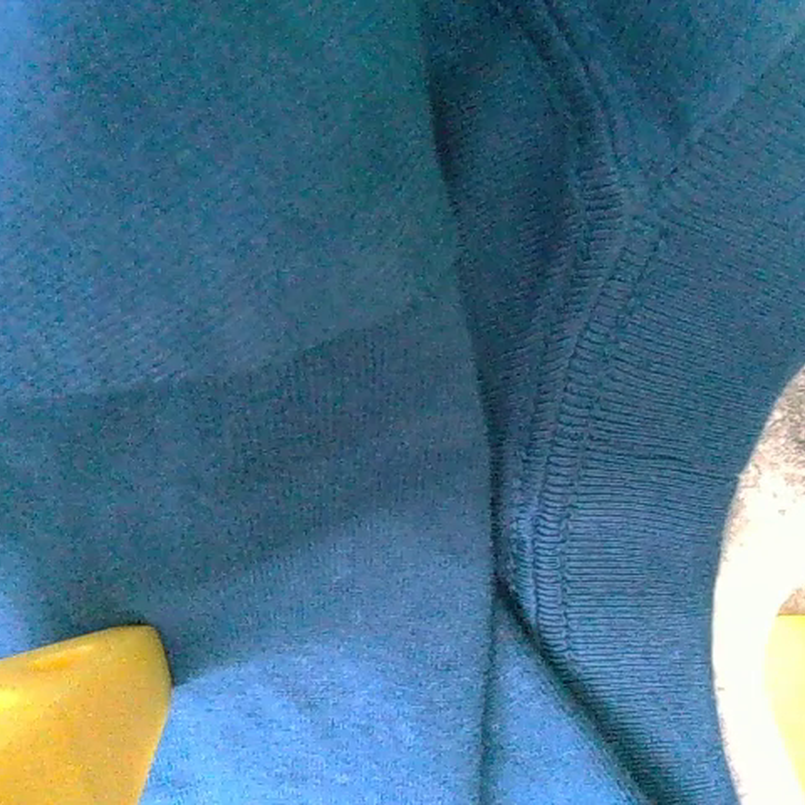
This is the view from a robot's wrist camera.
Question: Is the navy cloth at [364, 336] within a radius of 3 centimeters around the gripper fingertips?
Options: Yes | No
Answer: No

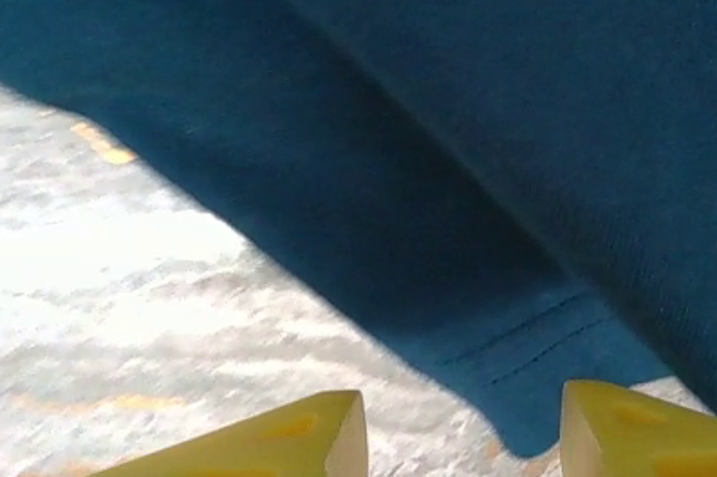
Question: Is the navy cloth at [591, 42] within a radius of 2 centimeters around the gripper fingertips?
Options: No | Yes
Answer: No

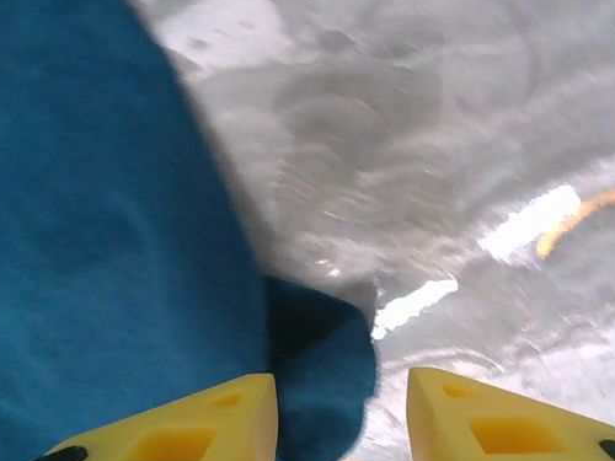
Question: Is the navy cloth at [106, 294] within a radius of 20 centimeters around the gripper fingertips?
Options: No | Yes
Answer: Yes

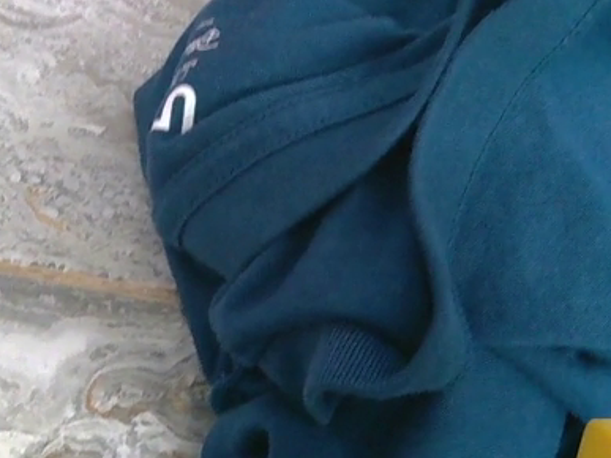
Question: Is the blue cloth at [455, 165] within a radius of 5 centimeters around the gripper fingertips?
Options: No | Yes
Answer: No

